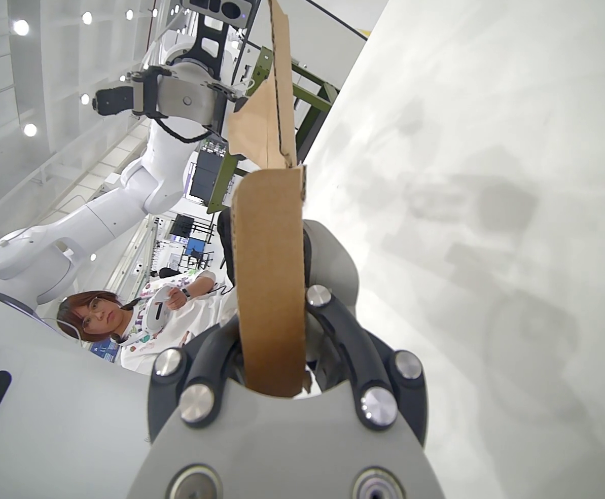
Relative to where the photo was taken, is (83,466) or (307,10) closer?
(83,466)

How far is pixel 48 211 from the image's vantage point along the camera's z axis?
4.115m

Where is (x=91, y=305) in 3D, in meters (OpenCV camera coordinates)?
(-0.799, 0.211, 0.866)

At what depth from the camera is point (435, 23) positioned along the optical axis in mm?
267

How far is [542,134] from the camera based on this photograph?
0.517 feet

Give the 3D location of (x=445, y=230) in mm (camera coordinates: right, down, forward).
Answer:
(132, -18, 220)

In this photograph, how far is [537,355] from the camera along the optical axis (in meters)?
0.142

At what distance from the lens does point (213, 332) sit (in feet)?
0.260

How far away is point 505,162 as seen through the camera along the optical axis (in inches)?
7.08

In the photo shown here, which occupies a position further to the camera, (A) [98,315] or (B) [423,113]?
(A) [98,315]

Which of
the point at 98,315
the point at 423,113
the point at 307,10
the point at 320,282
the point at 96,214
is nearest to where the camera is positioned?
the point at 320,282

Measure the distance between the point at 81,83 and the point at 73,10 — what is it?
119.6 centimetres

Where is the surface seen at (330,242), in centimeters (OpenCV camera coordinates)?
(1.2, -0.4, 10.9)

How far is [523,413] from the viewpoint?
14.1 centimetres

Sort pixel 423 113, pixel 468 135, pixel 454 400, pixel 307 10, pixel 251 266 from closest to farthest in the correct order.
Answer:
pixel 251 266 < pixel 454 400 < pixel 468 135 < pixel 423 113 < pixel 307 10

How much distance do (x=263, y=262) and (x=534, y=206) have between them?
19.7cm

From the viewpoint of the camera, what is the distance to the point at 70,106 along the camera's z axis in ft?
12.652

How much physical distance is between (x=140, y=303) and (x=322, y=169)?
0.957m

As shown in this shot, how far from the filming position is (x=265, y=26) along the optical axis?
3.724ft

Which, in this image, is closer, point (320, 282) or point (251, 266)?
point (251, 266)

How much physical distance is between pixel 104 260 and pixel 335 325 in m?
6.282

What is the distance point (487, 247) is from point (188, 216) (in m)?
5.721

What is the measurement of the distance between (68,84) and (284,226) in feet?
20.049
